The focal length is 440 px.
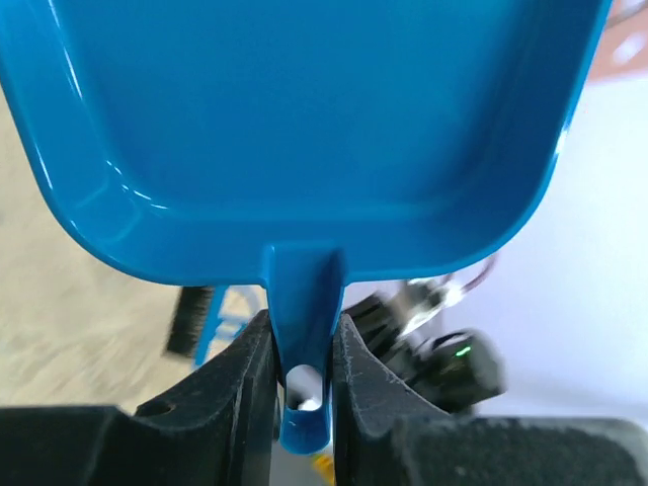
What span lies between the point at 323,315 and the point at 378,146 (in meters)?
0.050

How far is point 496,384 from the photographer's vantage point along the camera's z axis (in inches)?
17.23

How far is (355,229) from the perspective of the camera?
4.90 inches

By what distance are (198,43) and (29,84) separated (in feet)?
0.130

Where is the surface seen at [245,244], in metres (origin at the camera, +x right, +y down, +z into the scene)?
(-0.021, 0.000, 0.119)

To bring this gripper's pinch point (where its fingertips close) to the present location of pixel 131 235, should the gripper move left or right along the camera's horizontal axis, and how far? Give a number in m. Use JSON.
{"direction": "left", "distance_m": 0.044}

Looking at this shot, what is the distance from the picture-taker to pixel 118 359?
0.523 meters

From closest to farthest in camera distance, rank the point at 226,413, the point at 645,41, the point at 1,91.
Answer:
the point at 226,413 → the point at 645,41 → the point at 1,91

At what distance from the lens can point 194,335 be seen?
0.441 meters

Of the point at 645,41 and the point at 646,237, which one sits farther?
the point at 646,237

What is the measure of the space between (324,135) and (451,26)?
1.66 inches

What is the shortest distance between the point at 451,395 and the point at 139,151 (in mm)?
439

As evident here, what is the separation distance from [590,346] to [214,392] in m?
0.865

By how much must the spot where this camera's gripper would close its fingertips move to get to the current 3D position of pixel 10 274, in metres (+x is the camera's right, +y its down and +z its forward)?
(-0.294, 0.005, 0.267)

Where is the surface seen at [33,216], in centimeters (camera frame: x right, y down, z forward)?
(-29.5, -2.7, 44.1)

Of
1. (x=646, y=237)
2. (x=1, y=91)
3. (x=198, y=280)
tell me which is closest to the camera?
(x=198, y=280)

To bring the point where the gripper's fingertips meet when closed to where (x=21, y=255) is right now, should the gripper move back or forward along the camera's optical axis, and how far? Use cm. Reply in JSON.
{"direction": "forward", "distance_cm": 27.8}

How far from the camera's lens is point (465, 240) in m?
0.114

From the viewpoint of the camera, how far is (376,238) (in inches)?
4.78

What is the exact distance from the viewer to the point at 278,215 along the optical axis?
0.128 meters

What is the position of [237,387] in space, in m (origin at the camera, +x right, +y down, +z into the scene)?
(-0.017, 0.028, 0.084)

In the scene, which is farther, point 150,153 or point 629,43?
point 629,43

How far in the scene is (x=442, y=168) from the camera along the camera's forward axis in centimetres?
12.4

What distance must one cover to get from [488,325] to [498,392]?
0.394 meters

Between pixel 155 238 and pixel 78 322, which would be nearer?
pixel 155 238

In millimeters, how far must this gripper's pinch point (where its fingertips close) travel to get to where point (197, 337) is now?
323

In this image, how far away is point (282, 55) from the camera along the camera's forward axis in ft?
0.376
